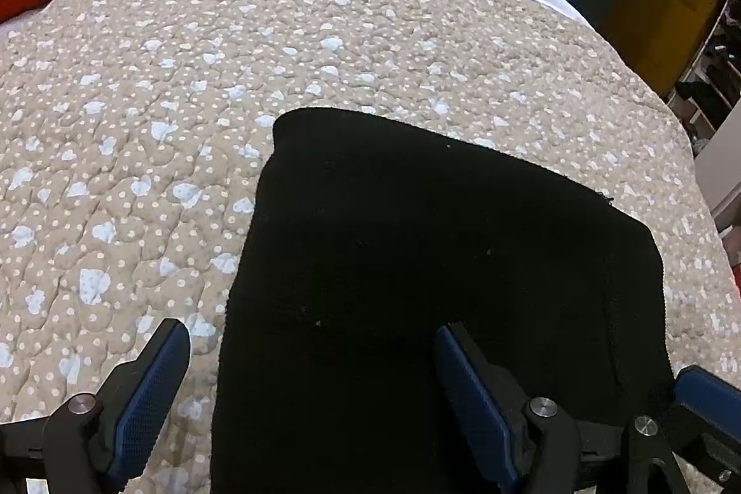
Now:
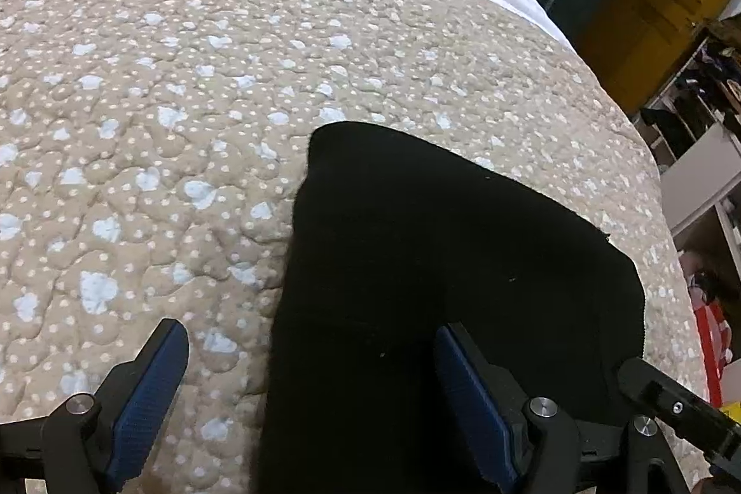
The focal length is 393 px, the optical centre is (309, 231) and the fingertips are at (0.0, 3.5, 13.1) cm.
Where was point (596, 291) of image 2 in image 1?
[609, 266]
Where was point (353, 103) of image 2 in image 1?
[342, 99]
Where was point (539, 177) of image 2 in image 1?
[549, 154]
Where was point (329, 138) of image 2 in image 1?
[289, 124]
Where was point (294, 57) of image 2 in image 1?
[285, 63]
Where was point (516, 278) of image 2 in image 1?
[496, 250]
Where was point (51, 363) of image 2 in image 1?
[52, 349]
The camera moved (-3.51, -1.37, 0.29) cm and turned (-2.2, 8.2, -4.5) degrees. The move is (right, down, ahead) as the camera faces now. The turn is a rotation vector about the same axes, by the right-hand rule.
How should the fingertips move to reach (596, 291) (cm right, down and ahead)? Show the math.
Same point in image 1: (609, 266)
Lens distortion: too large to triangulate
Depth by eye ≈ 15.4 cm
Right of the camera ≈ 14.2 cm
Down from the camera ≈ 3.0 cm
Offset = (right, down, depth) − fingertips = (14.2, 3.0, 15.4) − (0.0, 3.5, 13.1) = (14.2, -0.5, 2.3) cm
Is that point where the fingertips would close? no
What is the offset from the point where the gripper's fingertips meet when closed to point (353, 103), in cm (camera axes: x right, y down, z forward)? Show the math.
Same point in image 1: (342, 99)
Lens distortion: small
With the camera's turn undone = (342, 99) rotated by (2.2, -8.2, 4.5) degrees = (297, 83)
Parallax in x = 297 − 353 = -56 px
Pixels from centre = 297 − 309 = -12 px
Depth = (focal length × move right − pixels from centre × move ahead) / parallax = (393 × (-3.51) − (-12) × 0.29) / (-56) = (-1379.43 − (-3.48)) / (-56) = -1375.95 / (-56) = 24.6 cm
Right of the camera ≈ 2.8 cm
Down from the camera ≈ -8.3 cm
Offset = (right, down, depth) − fingertips = (2.8, -8.3, 24.6) − (0.0, 3.5, 13.1) = (2.8, -11.8, 11.5) cm
Is that point where the fingertips would close? no
